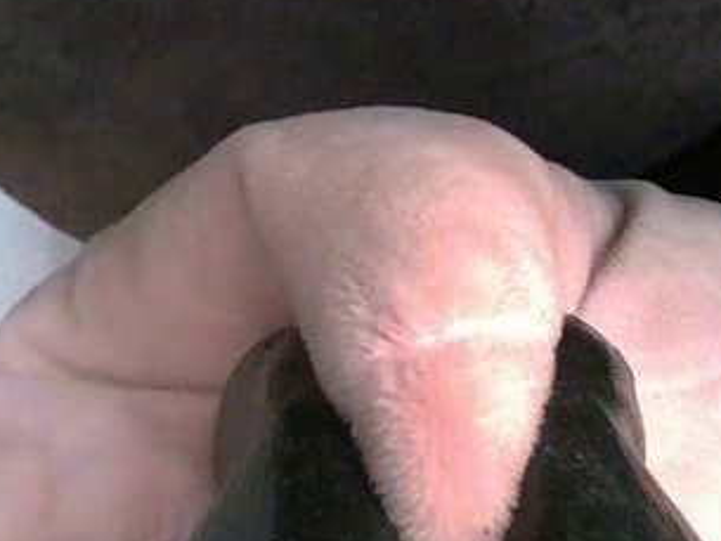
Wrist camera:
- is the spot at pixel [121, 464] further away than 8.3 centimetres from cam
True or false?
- True
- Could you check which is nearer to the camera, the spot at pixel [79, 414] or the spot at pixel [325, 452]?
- The spot at pixel [325, 452]
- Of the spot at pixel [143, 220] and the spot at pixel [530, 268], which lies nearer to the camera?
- The spot at pixel [530, 268]
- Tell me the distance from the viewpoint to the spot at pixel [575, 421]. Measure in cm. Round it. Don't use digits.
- Seven centimetres
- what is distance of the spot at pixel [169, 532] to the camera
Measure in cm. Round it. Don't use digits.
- Ten centimetres
